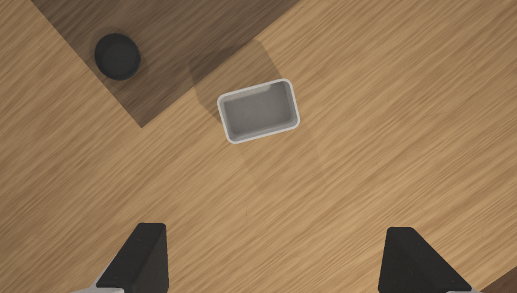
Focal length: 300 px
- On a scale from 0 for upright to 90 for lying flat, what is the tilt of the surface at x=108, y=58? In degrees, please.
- 90 degrees
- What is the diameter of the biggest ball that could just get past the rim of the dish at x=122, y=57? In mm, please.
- 64 millimeters
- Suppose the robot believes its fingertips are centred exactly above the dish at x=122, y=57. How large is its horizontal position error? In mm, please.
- 220 millimeters
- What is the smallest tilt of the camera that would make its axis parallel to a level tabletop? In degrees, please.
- 78 degrees
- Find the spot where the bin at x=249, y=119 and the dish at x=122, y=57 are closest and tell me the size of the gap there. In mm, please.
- 126 millimeters
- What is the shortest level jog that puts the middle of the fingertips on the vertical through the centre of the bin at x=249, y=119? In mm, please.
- 19 millimeters
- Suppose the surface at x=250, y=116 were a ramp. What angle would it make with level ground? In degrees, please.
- 0 degrees
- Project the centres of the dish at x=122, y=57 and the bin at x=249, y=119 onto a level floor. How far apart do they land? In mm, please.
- 218 millimeters
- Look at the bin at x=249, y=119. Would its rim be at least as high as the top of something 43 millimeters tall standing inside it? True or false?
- true
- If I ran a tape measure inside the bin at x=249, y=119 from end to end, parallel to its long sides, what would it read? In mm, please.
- 98 millimeters
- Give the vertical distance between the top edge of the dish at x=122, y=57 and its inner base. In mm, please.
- 9 millimeters
